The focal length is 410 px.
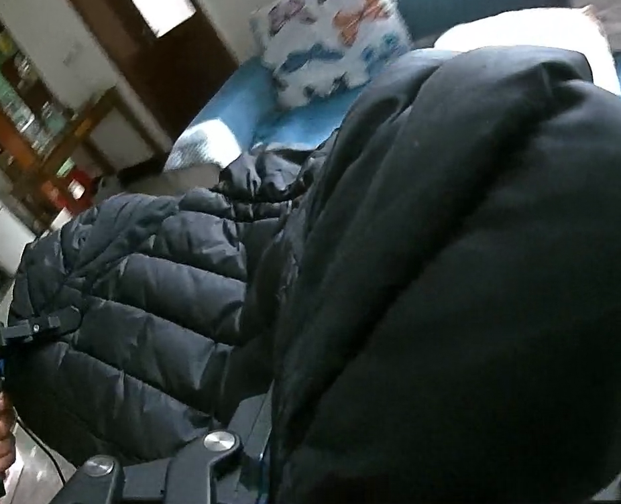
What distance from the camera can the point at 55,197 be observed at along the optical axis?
115.45 inches

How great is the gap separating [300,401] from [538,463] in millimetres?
45

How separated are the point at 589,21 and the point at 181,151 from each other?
1413mm

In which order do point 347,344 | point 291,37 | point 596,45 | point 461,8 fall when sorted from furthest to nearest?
1. point 291,37
2. point 461,8
3. point 596,45
4. point 347,344

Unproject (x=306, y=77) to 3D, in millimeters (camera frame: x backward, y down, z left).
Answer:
(-1529, -689, 33)

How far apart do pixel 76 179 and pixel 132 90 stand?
3.272 ft

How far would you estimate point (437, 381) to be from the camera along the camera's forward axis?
5.6 centimetres

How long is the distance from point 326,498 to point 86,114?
2828mm

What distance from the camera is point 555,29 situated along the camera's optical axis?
88.1 cm

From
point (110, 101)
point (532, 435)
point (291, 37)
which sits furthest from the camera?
point (110, 101)

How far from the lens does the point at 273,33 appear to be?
1.507m

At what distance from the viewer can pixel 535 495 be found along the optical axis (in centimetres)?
4.5

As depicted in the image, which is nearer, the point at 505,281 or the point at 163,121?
the point at 505,281

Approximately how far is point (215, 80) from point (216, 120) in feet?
2.976

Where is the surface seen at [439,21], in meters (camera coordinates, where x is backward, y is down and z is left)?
(-1.270, -0.845, -0.439)

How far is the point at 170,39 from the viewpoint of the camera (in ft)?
6.669

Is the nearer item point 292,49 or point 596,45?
point 596,45

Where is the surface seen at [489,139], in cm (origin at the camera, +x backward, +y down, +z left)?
(-5.8, -1.8, -2.7)

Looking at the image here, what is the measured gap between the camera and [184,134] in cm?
139.7

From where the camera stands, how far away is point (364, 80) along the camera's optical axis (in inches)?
57.25

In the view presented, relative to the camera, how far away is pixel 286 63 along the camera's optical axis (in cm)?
154.0

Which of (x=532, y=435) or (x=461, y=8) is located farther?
(x=461, y=8)

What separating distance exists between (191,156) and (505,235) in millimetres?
1414
